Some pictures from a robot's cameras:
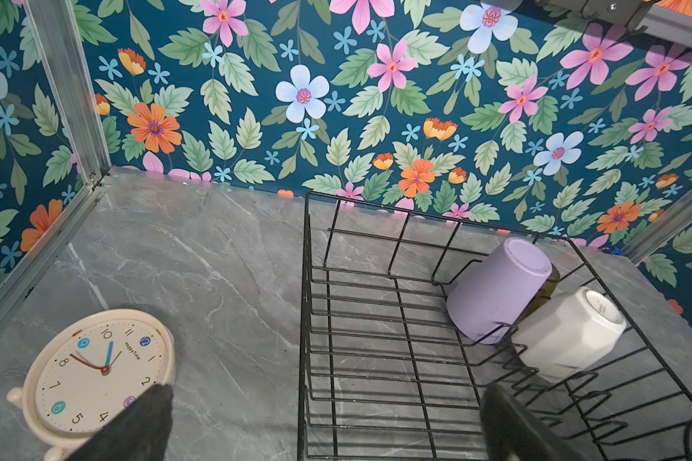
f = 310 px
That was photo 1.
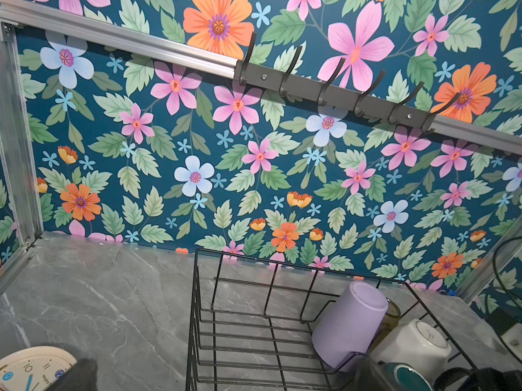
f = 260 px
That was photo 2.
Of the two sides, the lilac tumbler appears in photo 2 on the right.
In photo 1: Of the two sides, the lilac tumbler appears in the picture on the right.
